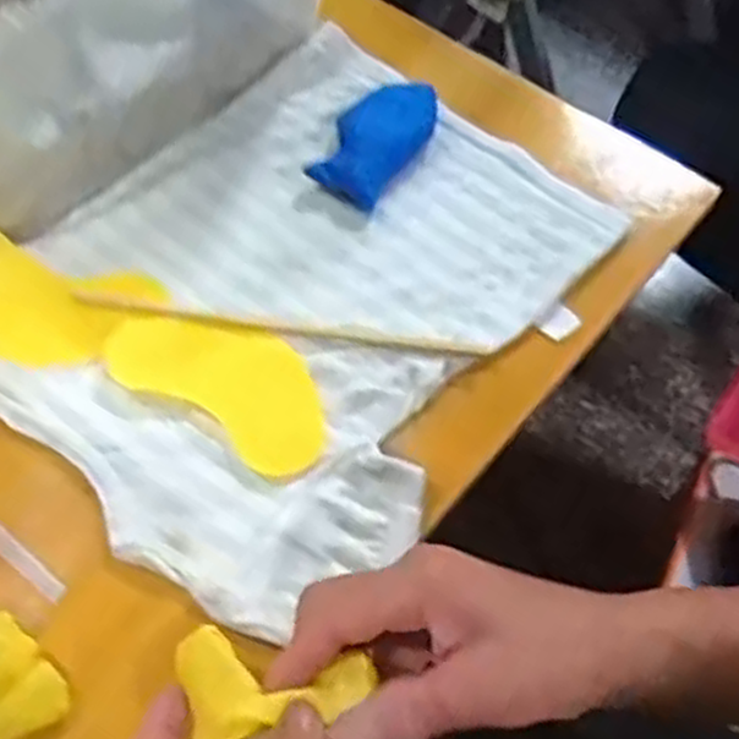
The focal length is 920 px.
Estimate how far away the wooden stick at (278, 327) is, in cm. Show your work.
Opposite edges: (75, 295), (487, 356)
True size ≈ 22.2 cm
Size in pixels = sqrt((487 - 75)^2 + (356 - 295)^2) = 416 px
Depth = focal length * true size / size in pixels = 920 * 22.2 / 416 = 49.1 cm
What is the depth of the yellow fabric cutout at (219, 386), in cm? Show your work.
Opposite edges: (125, 315), (326, 444)
True size ≈ 12.4 cm
Size in pixels = sqrt((326 - 125)^2 + (444 - 315)^2) = 239 px
Depth = focal length * true size / size in pixels = 920 * 12.4 / 239 = 47.7 cm
